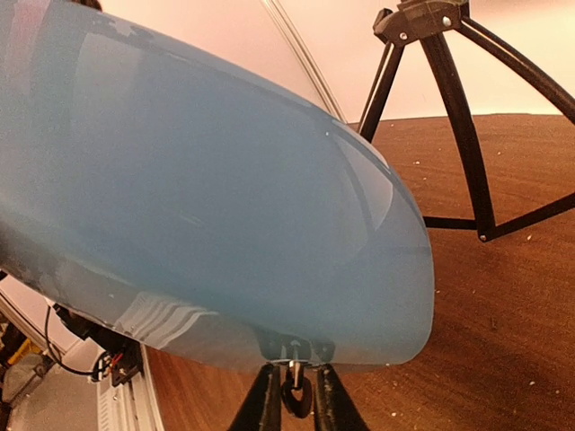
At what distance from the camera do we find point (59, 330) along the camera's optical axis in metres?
0.56

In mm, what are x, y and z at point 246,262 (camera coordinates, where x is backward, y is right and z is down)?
(-72, -11, 12)

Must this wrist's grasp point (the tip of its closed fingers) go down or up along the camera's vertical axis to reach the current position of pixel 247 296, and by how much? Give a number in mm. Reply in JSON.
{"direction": "up", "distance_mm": 35}

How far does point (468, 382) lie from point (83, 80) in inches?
10.83

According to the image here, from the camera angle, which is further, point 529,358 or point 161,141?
point 529,358

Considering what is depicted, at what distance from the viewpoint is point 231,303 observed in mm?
70

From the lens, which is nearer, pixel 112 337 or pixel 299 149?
pixel 299 149

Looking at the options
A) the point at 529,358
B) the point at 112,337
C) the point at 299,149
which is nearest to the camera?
the point at 299,149

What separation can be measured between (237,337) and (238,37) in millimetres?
795

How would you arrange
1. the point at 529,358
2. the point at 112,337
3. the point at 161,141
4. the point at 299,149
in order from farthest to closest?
the point at 112,337
the point at 529,358
the point at 299,149
the point at 161,141

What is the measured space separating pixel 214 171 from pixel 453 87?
0.643 ft

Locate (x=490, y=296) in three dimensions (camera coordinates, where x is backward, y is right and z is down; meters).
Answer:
(-0.226, 0.178, 0.074)

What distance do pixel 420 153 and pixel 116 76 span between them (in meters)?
0.50

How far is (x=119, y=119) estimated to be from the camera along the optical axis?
62mm

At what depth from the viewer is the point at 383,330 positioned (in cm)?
9.3

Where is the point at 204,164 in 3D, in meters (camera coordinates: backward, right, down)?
(-0.072, -0.021, -0.012)

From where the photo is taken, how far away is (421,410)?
0.18 m

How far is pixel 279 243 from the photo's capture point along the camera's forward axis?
0.256ft

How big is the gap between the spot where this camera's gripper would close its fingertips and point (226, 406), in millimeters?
248

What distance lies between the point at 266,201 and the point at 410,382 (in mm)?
217

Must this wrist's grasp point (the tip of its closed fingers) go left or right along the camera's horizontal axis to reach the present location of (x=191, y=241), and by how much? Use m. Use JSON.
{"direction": "left", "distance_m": 0.024}

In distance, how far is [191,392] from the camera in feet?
1.03

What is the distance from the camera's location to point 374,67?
64.4 centimetres

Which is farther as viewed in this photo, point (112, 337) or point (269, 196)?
point (112, 337)

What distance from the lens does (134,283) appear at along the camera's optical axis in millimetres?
61

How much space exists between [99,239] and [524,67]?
0.21 metres

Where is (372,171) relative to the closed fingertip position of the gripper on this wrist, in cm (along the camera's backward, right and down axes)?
(-1.6, 2.8, -7.0)
